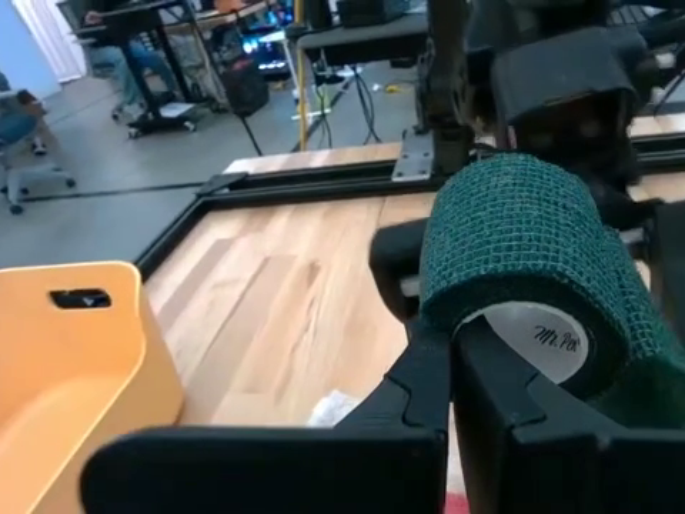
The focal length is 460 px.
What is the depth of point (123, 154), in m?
3.985
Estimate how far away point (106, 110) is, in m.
4.686
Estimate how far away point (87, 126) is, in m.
4.682
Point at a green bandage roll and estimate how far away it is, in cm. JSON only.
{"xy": [527, 266], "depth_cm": 9.7}
